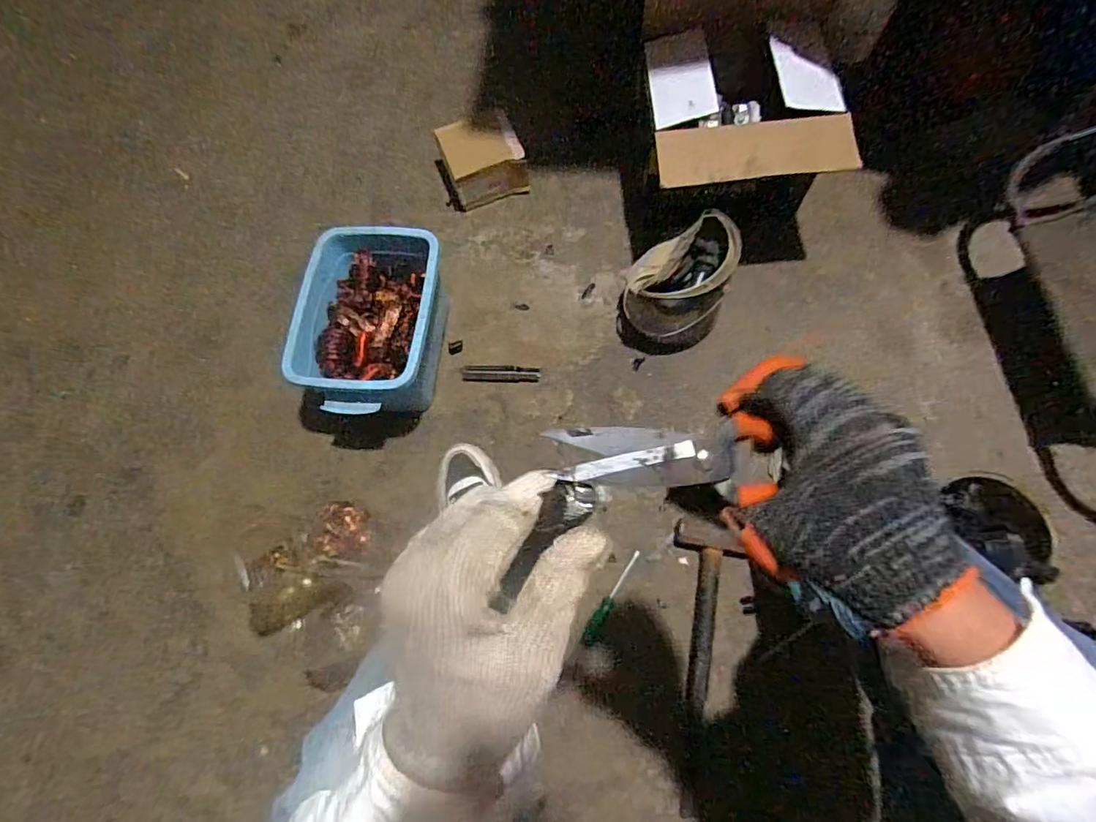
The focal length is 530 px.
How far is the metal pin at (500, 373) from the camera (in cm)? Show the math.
Edge pixels: (460, 374), (541, 374)
Real size ≈ 13.3 cm
Size in pixels = 541 − 460 = 81 px
Depth = focal length × real size / size in pixels = 530 × 13.3 / 81 = 87.0 cm
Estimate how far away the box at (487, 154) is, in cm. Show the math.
Edge pixels: (461, 120), (486, 205)
Real size ≈ 16.1 cm
Size in pixels = √((486 − 461)² + (205 − 120)²) = 89 px
Depth = focal length × real size / size in pixels = 530 × 16.1 / 89 = 95.9 cm
